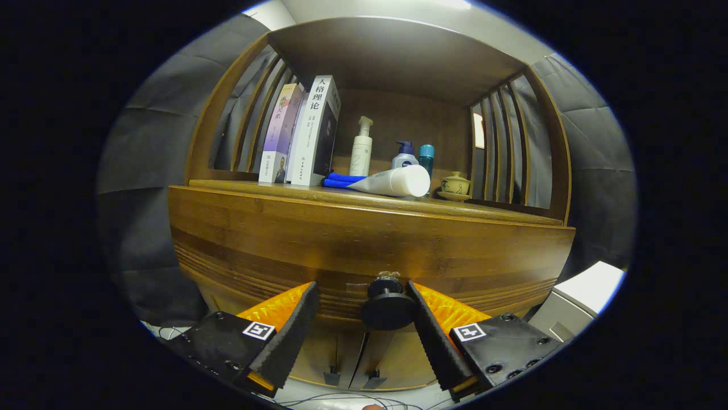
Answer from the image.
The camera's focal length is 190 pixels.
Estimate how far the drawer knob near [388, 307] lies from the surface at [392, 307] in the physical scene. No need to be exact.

2 millimetres.

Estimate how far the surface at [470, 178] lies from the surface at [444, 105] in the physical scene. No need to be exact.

293 millimetres.

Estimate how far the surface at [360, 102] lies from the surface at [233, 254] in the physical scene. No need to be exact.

562 millimetres.

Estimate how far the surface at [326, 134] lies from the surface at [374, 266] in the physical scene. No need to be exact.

341 millimetres.

